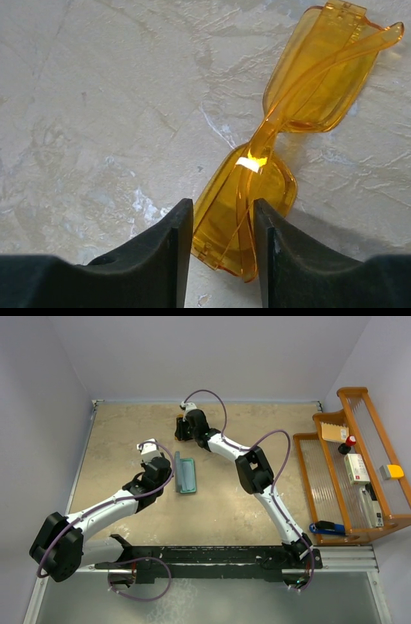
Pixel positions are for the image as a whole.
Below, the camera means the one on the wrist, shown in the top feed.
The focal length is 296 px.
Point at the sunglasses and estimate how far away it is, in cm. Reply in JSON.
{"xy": [258, 158], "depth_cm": 15.4}
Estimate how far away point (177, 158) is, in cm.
17.9
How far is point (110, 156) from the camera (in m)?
0.195
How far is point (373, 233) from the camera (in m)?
0.141
